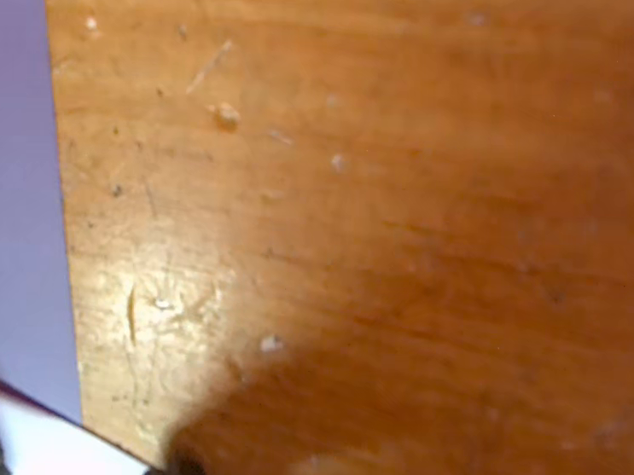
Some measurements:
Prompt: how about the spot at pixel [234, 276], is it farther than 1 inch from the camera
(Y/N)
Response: Y

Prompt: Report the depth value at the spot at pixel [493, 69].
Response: 3 inches

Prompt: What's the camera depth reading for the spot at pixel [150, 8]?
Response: 3 inches

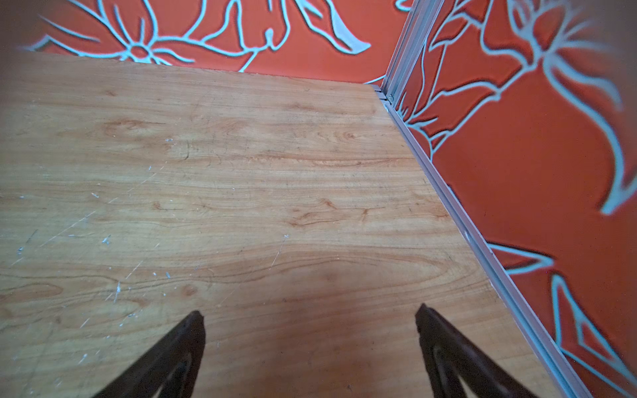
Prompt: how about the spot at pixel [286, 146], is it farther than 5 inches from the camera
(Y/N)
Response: Y

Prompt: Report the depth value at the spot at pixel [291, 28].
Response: 16 inches

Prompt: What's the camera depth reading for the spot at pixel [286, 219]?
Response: 9 inches

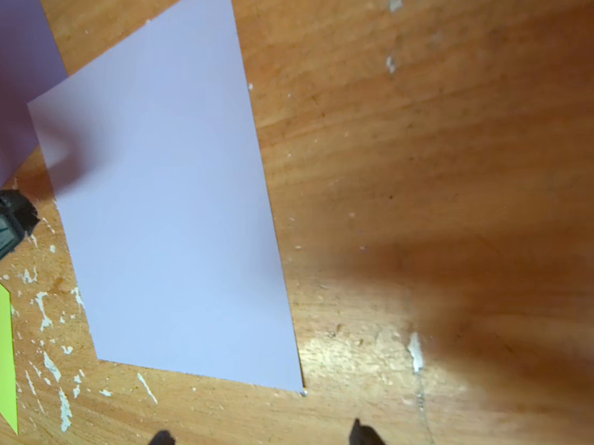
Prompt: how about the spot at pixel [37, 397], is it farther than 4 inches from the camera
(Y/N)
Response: Y

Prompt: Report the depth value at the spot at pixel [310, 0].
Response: 5 inches

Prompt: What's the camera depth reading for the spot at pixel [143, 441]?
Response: 8 inches

